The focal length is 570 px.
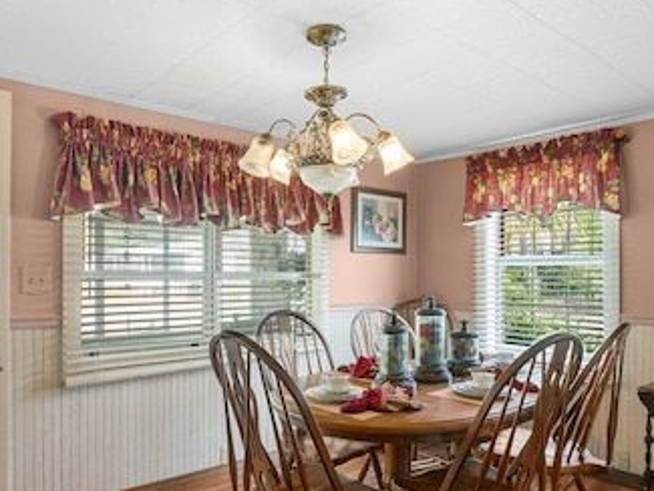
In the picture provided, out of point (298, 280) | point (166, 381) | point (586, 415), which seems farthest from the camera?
point (298, 280)

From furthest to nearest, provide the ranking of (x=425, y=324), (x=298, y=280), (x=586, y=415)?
(x=298, y=280) > (x=425, y=324) > (x=586, y=415)

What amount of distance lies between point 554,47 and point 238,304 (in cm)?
231

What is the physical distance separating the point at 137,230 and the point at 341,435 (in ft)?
6.09

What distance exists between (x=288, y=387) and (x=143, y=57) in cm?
166

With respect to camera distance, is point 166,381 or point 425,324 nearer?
point 425,324

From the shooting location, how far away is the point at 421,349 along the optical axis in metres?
2.67

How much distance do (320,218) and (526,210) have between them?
1362 millimetres

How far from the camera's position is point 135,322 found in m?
3.23

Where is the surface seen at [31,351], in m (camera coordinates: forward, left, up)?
(2.81, 1.44, -0.52)

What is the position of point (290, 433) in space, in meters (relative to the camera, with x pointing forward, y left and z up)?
(1.84, 0.11, -0.61)

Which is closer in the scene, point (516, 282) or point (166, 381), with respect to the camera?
point (166, 381)

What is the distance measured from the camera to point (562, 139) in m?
3.63

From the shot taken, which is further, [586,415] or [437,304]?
[437,304]

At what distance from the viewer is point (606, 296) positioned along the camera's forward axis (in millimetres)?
3466

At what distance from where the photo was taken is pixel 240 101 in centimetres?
317

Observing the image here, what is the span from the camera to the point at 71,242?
9.72ft

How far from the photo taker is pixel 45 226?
114 inches

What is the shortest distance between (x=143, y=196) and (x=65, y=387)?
1060 millimetres

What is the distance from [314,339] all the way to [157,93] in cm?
179

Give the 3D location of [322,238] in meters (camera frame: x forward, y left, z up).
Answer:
(4.01, 0.02, 0.05)

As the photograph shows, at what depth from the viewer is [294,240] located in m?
3.96

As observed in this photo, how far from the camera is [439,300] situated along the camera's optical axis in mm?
4411
